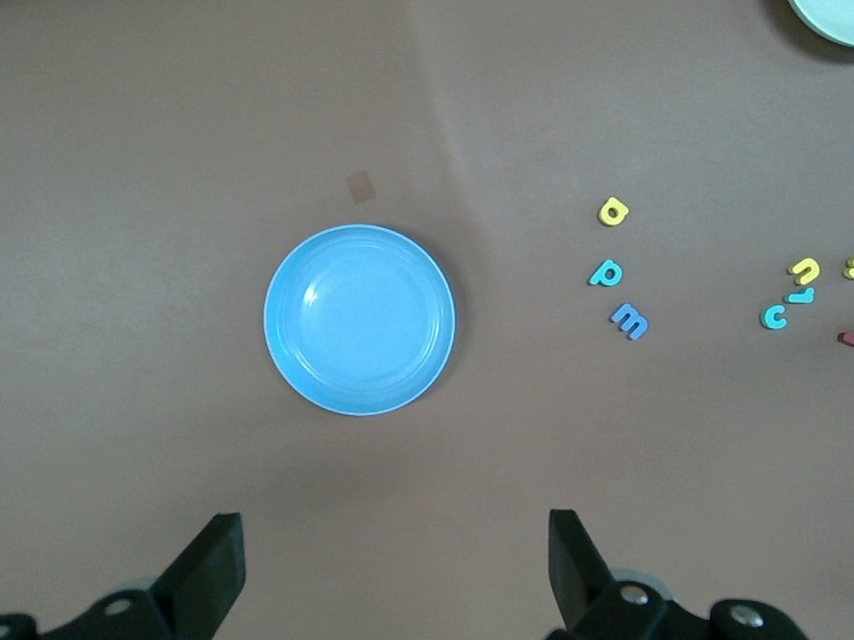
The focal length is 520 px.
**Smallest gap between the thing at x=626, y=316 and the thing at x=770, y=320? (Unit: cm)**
about 12.0 cm

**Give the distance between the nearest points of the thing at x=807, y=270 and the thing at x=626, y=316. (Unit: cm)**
about 15.4 cm

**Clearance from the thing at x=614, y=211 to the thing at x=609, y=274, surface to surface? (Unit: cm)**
about 3.6 cm

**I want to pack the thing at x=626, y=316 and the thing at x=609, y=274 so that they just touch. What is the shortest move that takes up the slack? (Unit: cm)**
about 2.3 cm

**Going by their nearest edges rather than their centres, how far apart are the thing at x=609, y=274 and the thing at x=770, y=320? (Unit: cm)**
about 15.4 cm

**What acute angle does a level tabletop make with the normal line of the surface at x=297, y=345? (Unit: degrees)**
about 70 deg

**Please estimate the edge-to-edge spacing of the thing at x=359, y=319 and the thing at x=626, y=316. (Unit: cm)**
about 16.8 cm

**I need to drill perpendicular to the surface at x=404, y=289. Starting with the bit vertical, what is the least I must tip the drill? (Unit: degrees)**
about 3 deg

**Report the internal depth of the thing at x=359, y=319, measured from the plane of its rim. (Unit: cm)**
about 1.6 cm

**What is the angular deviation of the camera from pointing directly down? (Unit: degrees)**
about 6 deg

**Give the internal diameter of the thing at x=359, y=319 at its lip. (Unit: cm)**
about 18.6 cm

